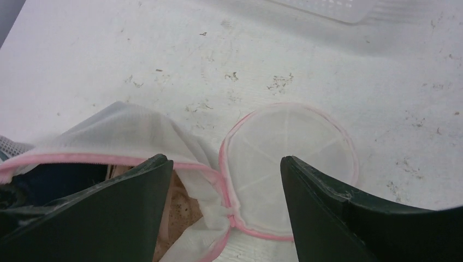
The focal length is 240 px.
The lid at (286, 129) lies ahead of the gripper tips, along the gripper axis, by 11.4 centimetres.
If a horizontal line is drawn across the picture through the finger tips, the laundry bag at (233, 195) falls below it.
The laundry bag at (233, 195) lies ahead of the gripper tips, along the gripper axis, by 4.3 centimetres.
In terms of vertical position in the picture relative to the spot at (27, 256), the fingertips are further up.
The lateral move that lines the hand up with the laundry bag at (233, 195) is 0.8 centimetres to the right.
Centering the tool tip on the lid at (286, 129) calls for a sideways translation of 7.6 centimetres to the right.
